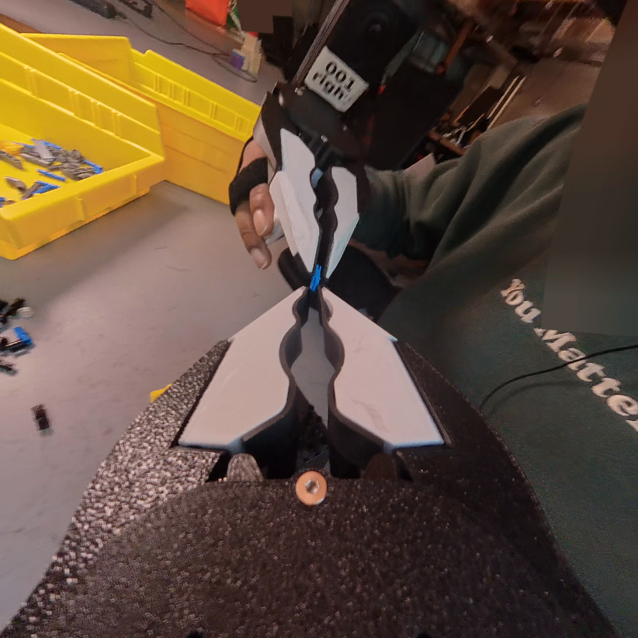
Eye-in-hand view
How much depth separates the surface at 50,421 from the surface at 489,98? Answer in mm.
roughly 2853 millimetres
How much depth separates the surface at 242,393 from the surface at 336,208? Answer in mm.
roughly 94 millimetres
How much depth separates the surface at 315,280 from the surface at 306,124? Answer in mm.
roughly 34 millimetres
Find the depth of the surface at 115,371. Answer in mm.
roughly 206 millimetres
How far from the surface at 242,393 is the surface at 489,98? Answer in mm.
roughly 4338 millimetres
